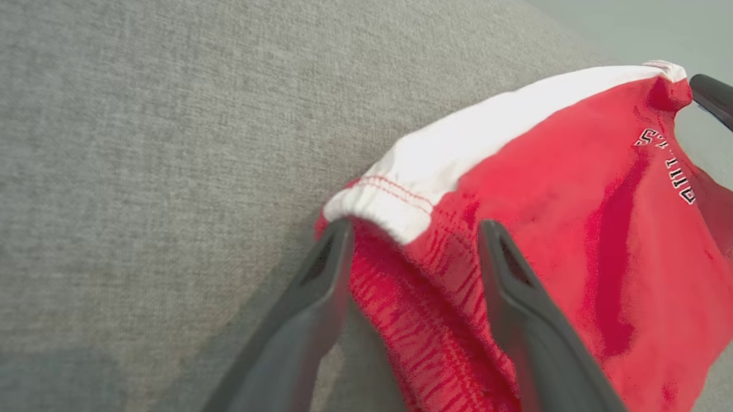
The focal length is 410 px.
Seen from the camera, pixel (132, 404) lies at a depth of 9 centimetres.
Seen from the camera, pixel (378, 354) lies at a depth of 12 centimetres.
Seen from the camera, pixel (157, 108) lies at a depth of 11 centimetres.
